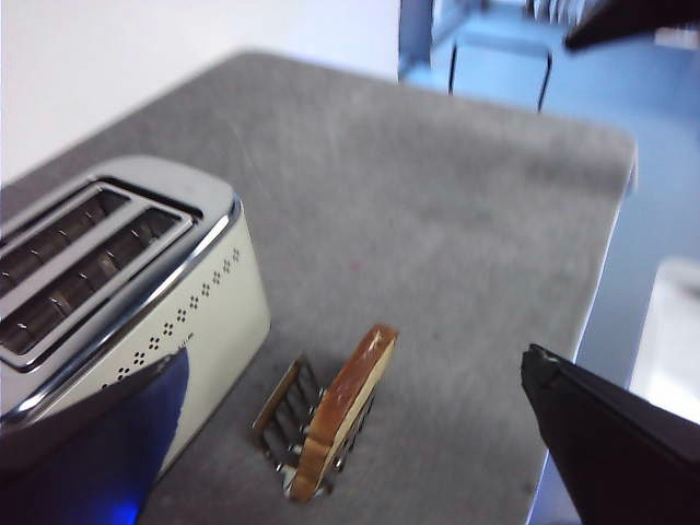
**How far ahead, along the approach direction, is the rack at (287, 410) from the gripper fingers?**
0.266 metres

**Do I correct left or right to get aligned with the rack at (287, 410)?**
left

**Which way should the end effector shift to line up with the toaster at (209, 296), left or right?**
left

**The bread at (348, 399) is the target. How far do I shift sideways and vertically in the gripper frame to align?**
0.006 metres left, then 0.115 metres down

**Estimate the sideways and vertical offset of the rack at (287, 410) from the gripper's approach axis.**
0.065 metres left, then 0.216 metres down

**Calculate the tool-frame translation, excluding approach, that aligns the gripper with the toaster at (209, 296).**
0.113 metres left, then 0.085 metres down

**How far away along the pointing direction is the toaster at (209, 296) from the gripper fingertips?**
0.231 metres

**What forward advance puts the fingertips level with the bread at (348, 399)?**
0.143 metres

